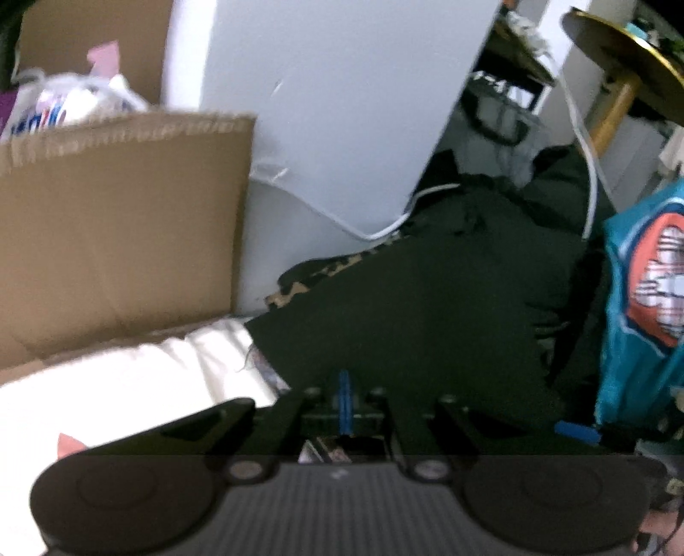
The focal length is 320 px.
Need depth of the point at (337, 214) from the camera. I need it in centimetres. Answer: 32.0 cm
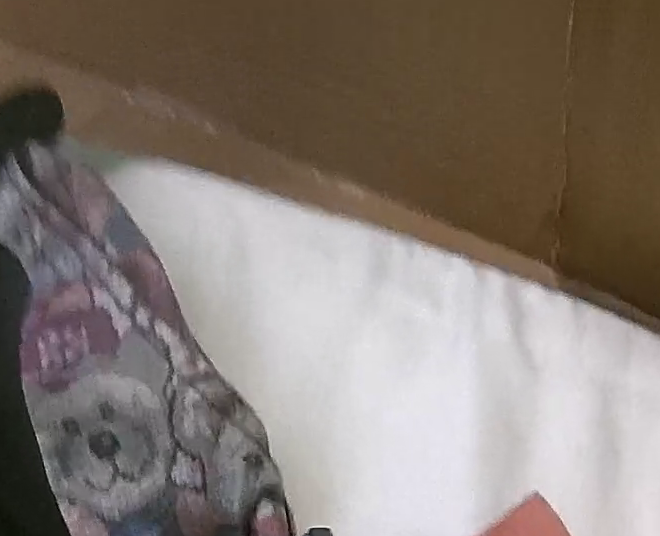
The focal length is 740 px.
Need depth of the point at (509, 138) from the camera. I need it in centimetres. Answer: 21.7 cm
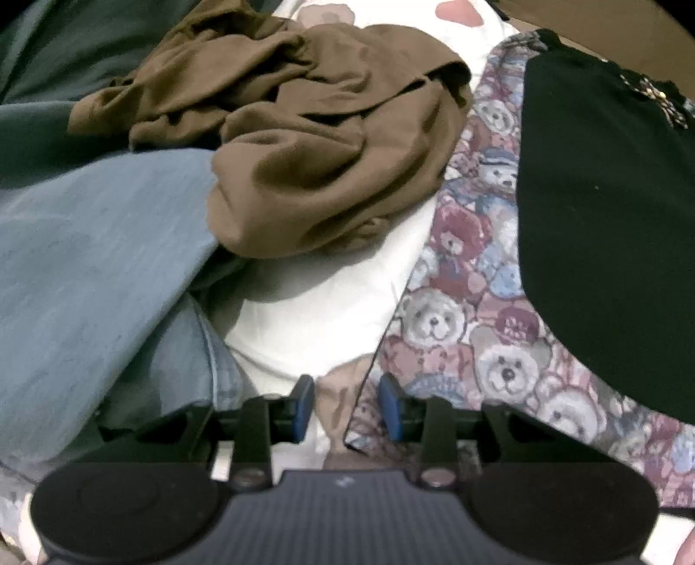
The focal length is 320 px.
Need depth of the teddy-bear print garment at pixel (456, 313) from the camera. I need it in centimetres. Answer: 17.3 cm
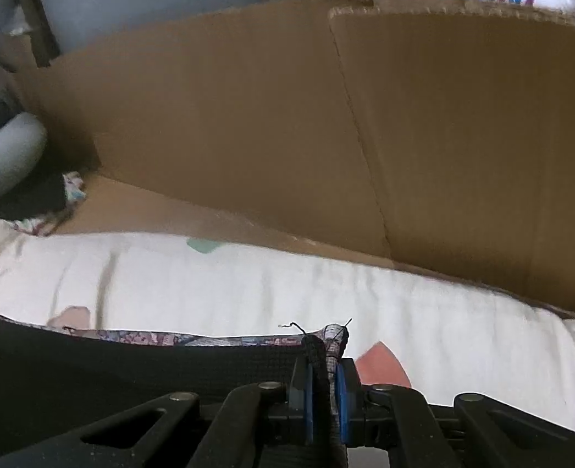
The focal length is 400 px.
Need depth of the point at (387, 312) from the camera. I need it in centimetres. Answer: 26.9 cm
